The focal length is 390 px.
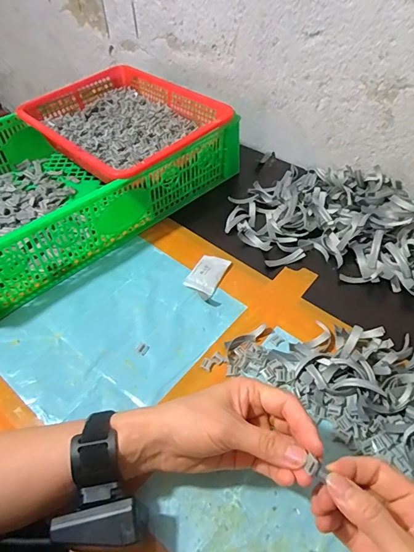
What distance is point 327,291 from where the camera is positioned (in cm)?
50.2

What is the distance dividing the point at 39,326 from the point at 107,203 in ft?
0.576

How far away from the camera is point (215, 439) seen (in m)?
0.280

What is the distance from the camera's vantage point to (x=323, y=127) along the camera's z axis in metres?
0.617

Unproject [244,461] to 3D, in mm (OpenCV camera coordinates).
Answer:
(31, 150, 314)

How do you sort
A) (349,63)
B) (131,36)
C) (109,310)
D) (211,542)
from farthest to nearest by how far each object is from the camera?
1. (131,36)
2. (349,63)
3. (109,310)
4. (211,542)

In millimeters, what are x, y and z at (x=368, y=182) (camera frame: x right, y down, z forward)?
(231, -135, 556)

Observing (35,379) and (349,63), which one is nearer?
(35,379)

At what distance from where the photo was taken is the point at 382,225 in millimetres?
521

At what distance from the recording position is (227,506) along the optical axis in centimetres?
32.9

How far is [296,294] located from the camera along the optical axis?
484 mm

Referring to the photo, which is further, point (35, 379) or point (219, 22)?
point (219, 22)

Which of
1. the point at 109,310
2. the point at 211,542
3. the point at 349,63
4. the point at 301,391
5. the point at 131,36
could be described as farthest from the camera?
the point at 131,36

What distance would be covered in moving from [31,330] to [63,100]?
42.6cm

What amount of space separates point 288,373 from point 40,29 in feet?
3.406

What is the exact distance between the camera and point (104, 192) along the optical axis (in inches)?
19.01

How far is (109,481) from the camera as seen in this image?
302 millimetres

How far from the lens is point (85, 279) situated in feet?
1.672

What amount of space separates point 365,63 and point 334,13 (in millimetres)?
76

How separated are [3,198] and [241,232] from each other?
365mm

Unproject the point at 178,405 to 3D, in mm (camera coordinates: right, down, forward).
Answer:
(-22, 102, 305)

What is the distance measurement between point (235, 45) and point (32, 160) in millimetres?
393
